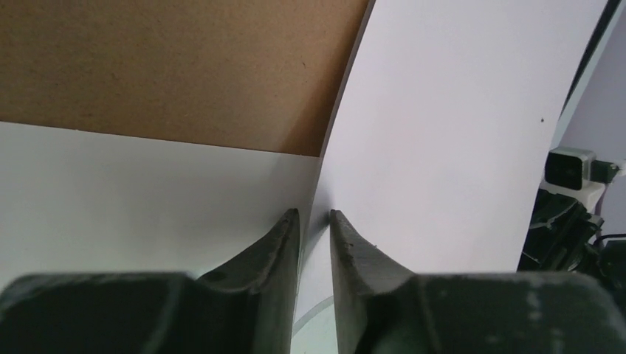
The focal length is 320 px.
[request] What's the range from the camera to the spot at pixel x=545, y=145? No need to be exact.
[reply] The depth is 33 centimeters.
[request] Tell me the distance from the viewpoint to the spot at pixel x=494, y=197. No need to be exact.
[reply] Approximately 29 centimeters.
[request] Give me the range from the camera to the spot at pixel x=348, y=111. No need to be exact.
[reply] Estimated at 15 centimeters.
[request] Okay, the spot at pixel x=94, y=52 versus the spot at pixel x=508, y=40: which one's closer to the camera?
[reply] The spot at pixel x=94, y=52 is closer to the camera.
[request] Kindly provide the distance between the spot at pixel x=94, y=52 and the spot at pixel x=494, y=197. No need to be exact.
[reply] Best guess: 31 centimeters.
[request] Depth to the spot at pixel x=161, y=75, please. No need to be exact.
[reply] It's roughly 9 centimeters from the lens.
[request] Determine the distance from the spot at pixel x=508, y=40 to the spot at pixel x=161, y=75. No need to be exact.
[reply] I get 24 centimeters.
